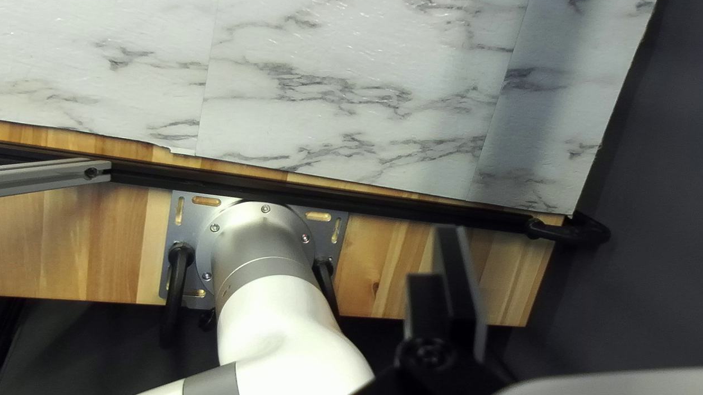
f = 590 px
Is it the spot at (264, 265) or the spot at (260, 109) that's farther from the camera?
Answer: the spot at (260, 109)
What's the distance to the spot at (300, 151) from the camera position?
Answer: about 0.617 meters
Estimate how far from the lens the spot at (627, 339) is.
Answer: about 0.667 meters
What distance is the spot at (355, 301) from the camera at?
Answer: about 0.692 meters
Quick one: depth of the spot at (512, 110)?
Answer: about 0.663 meters
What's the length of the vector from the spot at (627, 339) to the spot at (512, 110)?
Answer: about 0.297 meters
